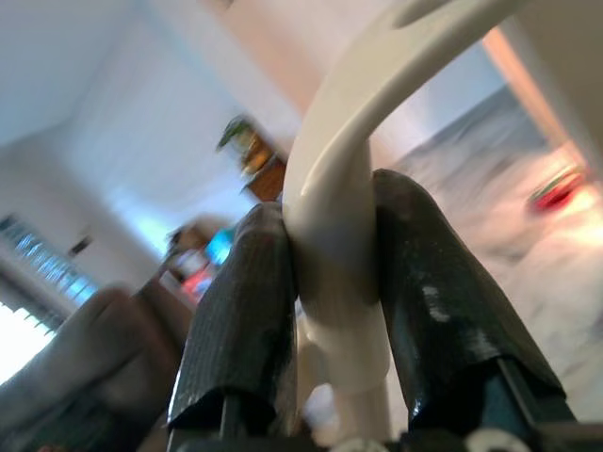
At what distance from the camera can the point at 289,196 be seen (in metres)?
0.076

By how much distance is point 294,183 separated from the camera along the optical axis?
77 mm

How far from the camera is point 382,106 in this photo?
0.198 feet

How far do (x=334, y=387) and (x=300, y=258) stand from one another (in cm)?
4.9

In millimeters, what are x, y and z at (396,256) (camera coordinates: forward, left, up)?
(68, -17, -7)

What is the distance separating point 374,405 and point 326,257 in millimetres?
60

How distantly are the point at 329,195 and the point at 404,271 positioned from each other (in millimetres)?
19

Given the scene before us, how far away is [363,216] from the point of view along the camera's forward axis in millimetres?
73

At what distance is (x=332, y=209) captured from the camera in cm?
7.1

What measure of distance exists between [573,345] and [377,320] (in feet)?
3.586

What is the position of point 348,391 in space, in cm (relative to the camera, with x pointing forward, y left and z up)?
(10.6, -1.3, -4.8)

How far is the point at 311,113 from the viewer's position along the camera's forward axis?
74 mm

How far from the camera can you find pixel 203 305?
64 millimetres

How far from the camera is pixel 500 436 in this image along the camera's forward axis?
5.8 centimetres

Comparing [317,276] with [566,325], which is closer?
[317,276]

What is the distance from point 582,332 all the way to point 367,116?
1142mm

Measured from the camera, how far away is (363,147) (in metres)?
0.067

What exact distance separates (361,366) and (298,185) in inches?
2.19

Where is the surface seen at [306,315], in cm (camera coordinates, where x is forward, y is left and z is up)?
(9.5, -0.1, -2.4)
